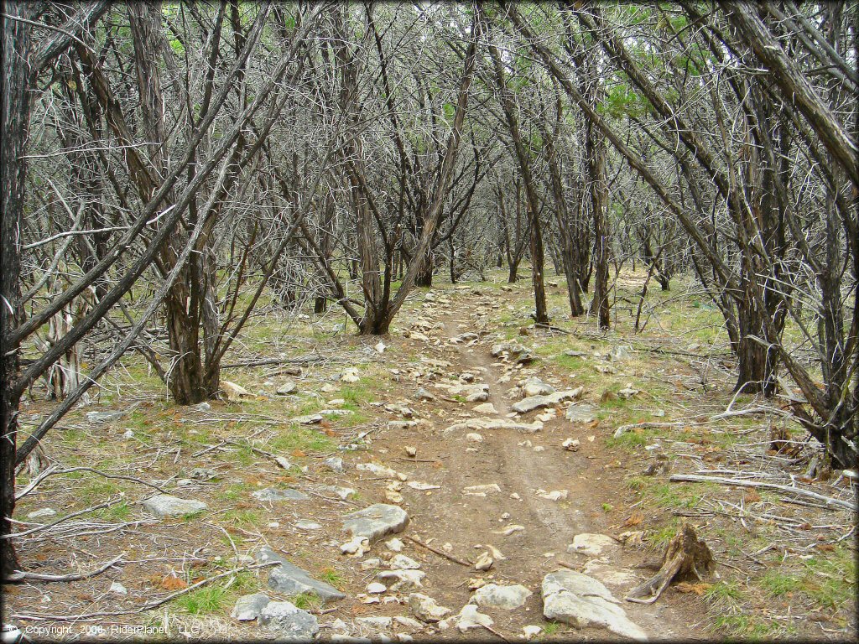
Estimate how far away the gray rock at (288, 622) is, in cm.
270.7
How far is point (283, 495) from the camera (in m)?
4.164
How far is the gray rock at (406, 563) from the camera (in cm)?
357.2
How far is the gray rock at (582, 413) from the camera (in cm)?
613.7
